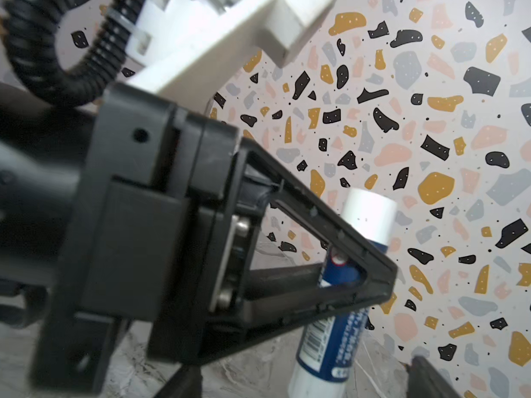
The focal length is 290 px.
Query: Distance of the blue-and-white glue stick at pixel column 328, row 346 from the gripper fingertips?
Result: approximately 2.8 cm
